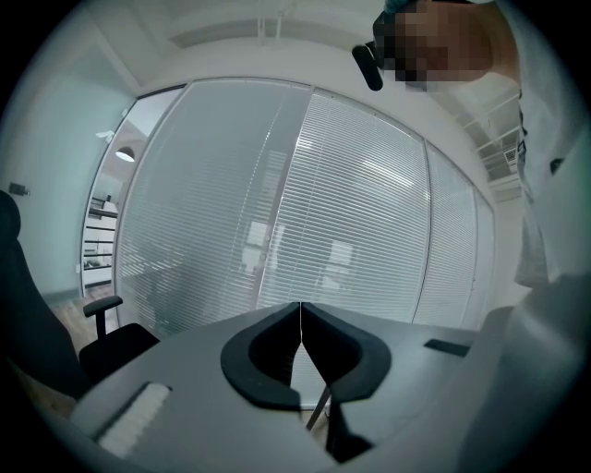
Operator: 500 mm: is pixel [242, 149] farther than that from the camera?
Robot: yes
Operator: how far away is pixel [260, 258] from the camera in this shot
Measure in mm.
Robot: Pixel [260, 258] sits 672 mm from the camera.
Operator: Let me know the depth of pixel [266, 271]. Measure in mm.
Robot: The camera is separated from pixel [266, 271] by 669 mm.
